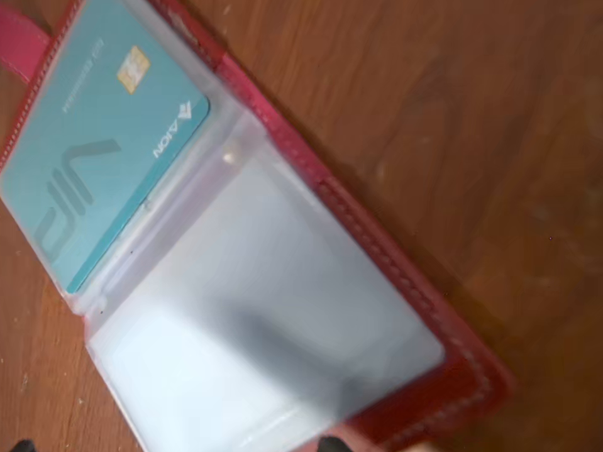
[request] Taking pixel (x=408, y=44) as the closer one, how much farther is the teal credit card at (x=108, y=160)?
[reply] The teal credit card at (x=108, y=160) is 2.1 cm farther back.
[request] Taking pixel (x=266, y=60) as the closer one, how much farther is pixel (x=102, y=345)?
[reply] Pixel (x=102, y=345) is 2.2 cm farther back.
[request] What's the distance between pixel (x=261, y=290) and the teal credit card at (x=108, y=160)?
[reply] roughly 6.2 cm
[request] What's the distance to the card holder at (x=466, y=376) from the camera position?
[reply] Looks like 10.7 cm.
